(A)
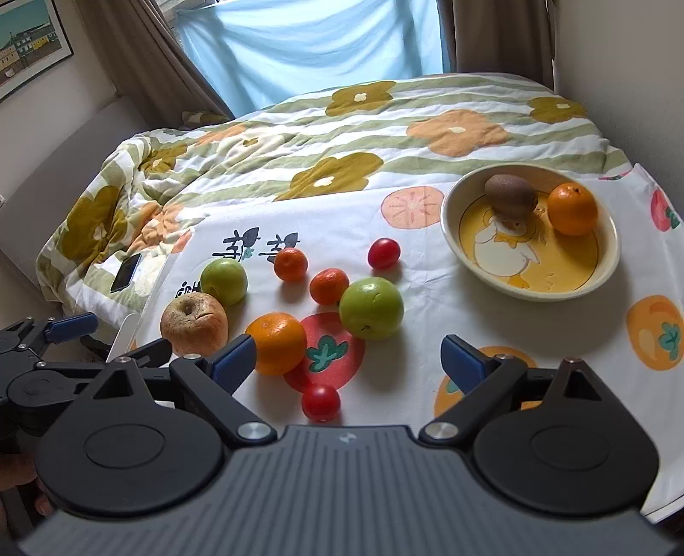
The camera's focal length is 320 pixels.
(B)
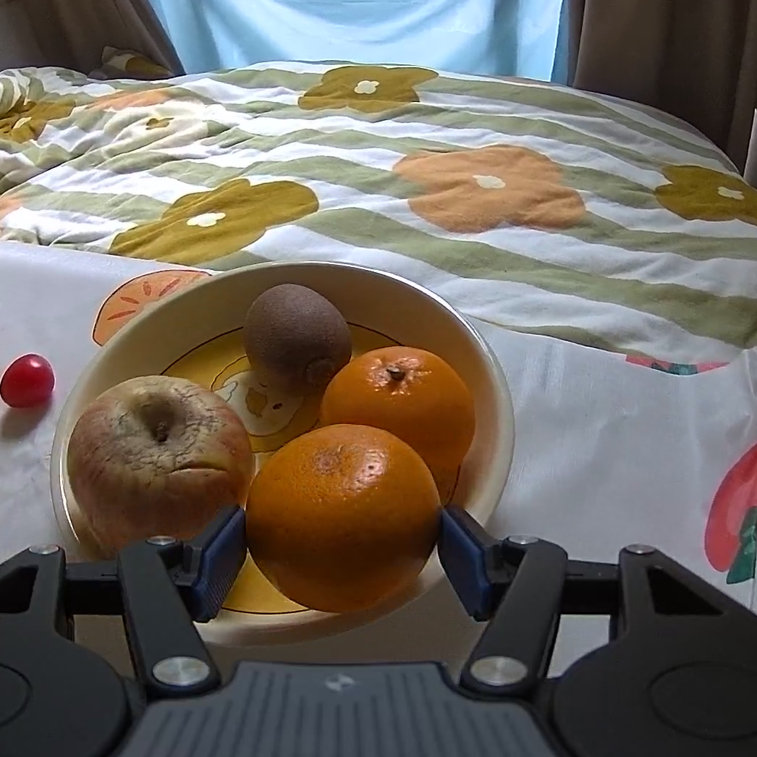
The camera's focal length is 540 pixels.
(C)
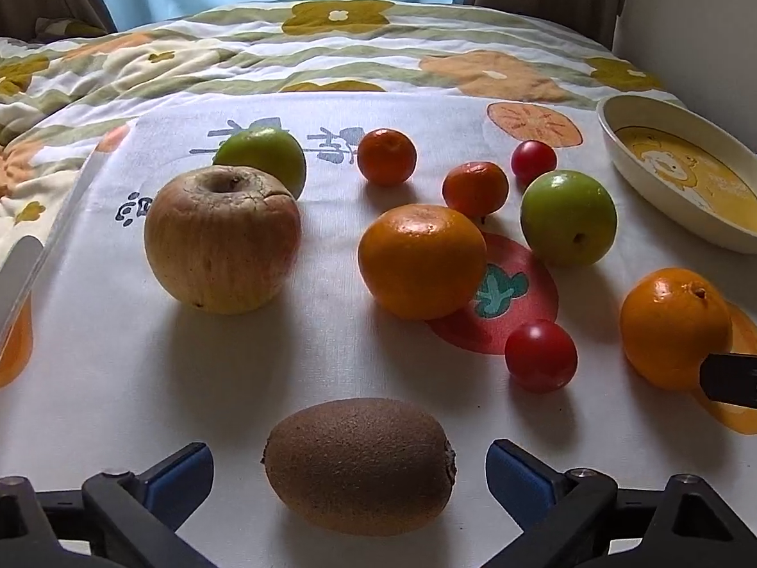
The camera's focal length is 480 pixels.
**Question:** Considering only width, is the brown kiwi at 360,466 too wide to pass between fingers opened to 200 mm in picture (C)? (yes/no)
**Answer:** No

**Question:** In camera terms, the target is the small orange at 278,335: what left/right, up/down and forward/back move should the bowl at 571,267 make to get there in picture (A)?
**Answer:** 281 mm to the left, 55 mm down, 4 mm back

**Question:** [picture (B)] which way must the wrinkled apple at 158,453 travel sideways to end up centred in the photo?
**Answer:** Right

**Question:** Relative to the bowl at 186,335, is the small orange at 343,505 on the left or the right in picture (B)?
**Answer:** Right

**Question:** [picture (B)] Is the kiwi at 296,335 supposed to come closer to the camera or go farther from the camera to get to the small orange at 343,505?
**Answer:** Closer

